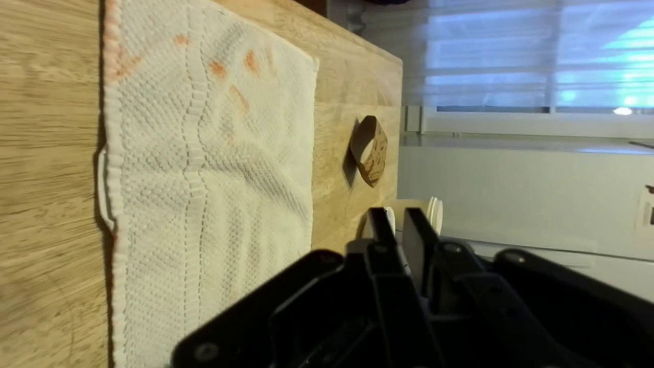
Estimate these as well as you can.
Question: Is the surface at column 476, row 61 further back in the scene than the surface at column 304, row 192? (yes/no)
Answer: Yes.

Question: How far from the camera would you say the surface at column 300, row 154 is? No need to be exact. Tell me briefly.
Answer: Depth: 0.4 metres.

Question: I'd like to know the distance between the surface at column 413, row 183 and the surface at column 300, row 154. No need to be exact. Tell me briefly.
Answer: About 1.2 metres apart.

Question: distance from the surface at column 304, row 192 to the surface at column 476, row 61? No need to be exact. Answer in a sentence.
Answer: That's roughly 1.7 metres.

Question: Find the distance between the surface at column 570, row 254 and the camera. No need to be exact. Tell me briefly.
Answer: Around 1.4 metres.

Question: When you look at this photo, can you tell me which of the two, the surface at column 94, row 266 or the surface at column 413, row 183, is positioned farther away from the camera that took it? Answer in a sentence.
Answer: I'd go with the surface at column 413, row 183.

